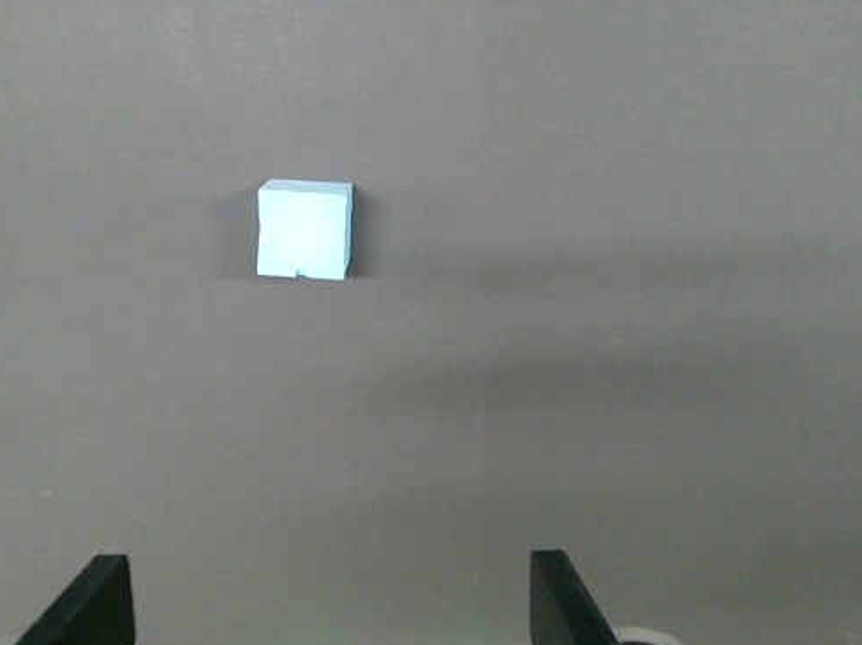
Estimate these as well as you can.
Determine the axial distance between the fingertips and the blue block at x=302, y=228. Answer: Looks like 31.6cm.
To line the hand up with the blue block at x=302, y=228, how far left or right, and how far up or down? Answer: 4.2cm left and 11.1cm up.
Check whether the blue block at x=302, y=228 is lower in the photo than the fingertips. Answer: No.
